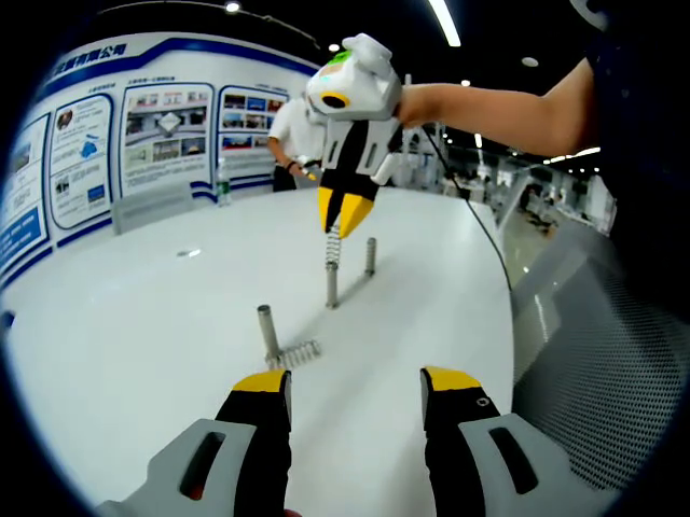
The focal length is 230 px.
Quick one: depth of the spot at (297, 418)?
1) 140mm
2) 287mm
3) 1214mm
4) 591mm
1
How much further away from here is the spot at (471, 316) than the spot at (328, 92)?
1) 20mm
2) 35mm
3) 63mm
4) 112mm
4
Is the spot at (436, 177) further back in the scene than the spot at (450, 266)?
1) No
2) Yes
2
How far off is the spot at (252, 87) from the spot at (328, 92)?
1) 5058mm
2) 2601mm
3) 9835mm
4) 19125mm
2
